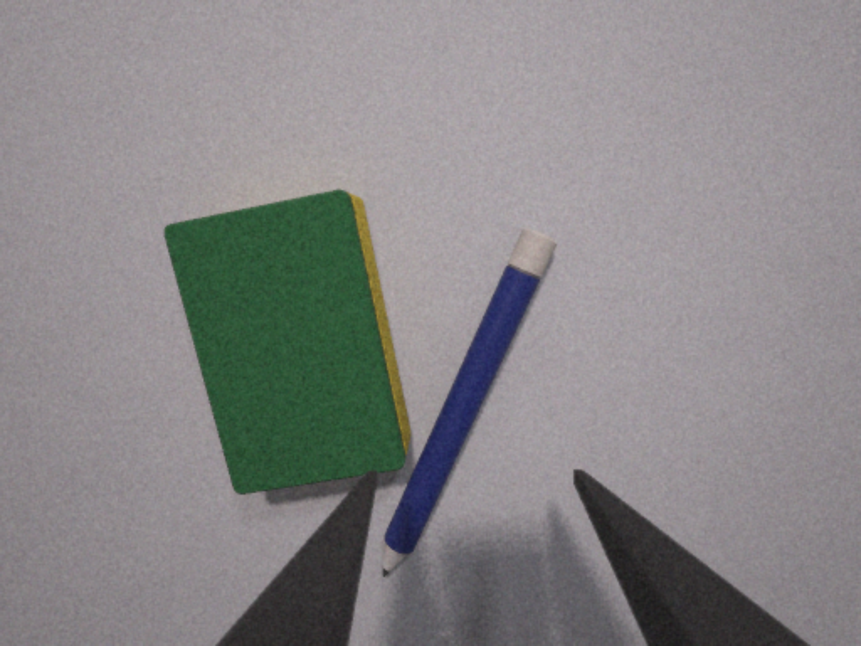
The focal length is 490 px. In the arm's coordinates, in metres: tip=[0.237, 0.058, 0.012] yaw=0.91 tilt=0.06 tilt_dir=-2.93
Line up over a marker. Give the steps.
Marker: at (468, 392)
Where the gripper would land: (469, 406)
Error right in the image ≈ 0.000 m
Error up in the image ≈ 0.005 m
Image right, in the arm's axes = (cos(yaw), sin(yaw)) = (cos(0.91), sin(0.91)) = (0.614, 0.790)
Image up, in the arm's axes = (-sin(yaw), cos(yaw)) = (-0.790, 0.614)
Move = error right * image right + error up * image up = 0.000 * (0.614, 0.790) + 0.005 * (-0.790, 0.614) = (-0.004, 0.003) m
Goal = tip + move = (0.237, 0.058) + (-0.004, 0.003) = (0.233, 0.061) m
Distance to move = sqrt((-0.004)^2 + 0.003^2) = 0.005 m
Lined up to begin with (within 0.02 m)? 0.005 < 0.02, so yes
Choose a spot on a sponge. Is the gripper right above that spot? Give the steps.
Sponge: at (293, 340)
Where the gripper would land: (469, 406)
Error right in the image ≈ -0.056 m
Error up in the image ≈ 0.026 m
Image right, in the arm's axes = (cos(yaw), sin(yaw)) = (cos(0.91), sin(0.91)) = (0.614, 0.790)
Image up, in the arm's axes = (-sin(yaw), cos(yaw)) = (-0.790, 0.614)
Move = error right * image right + error up * image up = -0.056 * (0.614, 0.790) + 0.026 * (-0.790, 0.614) = (-0.055, -0.028) m
Goal = tip + move = (0.237, 0.058) + (-0.055, -0.028) = (0.182, 0.030) m
Distance to move = sqrt((-0.055)^2 + (-0.028)^2) = 0.062 m
Lined up (within 0.02 m)? 0.062 >= 0.02, so no
